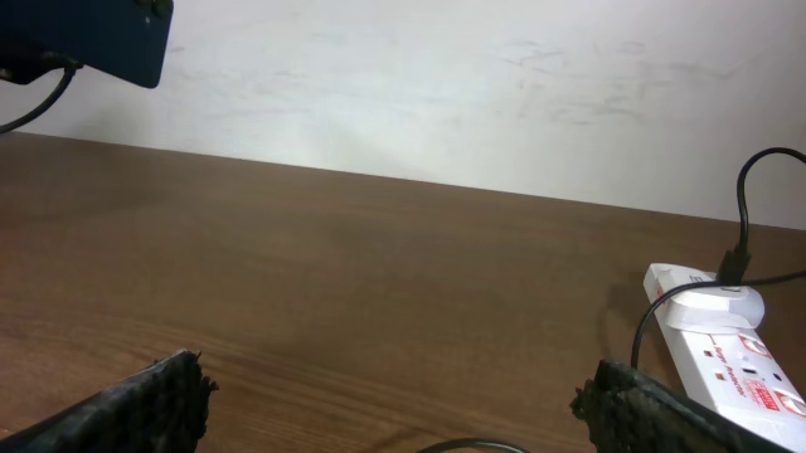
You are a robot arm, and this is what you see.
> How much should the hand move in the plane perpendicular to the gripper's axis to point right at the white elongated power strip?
231 mm right and 142 mm down
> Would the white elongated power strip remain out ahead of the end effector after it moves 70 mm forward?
yes
